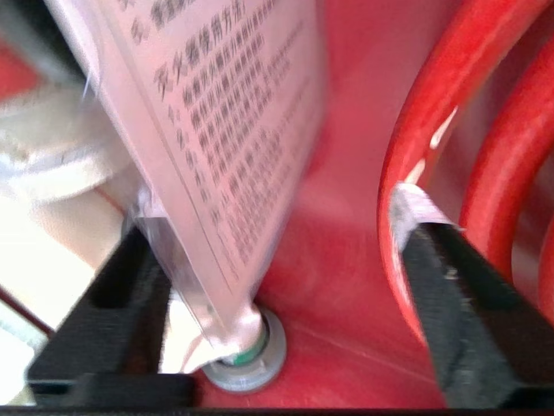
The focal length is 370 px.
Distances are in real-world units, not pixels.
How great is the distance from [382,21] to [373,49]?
0.01m

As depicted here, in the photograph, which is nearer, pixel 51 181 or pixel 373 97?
pixel 51 181

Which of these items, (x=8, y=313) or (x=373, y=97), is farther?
(x=8, y=313)

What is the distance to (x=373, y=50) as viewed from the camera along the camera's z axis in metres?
0.19

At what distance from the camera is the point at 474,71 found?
13.3 centimetres

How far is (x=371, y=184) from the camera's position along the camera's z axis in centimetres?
25.4

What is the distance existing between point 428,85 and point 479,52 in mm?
19

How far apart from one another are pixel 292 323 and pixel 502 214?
0.37 metres

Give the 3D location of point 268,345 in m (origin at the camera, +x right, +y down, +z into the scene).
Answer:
(-0.011, 0.160, 0.441)

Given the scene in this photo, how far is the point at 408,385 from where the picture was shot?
0.44 meters

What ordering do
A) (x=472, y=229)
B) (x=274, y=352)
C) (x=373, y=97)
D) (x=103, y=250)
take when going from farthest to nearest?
(x=274, y=352)
(x=103, y=250)
(x=373, y=97)
(x=472, y=229)

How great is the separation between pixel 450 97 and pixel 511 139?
0.03 m

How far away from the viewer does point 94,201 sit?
0.828ft

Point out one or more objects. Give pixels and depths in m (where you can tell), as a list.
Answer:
- grey round fitting (246, 357): 0.425 m
- printed card (212, 133)

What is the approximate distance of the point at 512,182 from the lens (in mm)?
142

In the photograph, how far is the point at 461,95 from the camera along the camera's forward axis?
5.43 inches

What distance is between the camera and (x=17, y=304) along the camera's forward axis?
36.5 cm

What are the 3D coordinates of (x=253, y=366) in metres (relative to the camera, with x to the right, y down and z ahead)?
(-0.028, 0.181, 0.429)
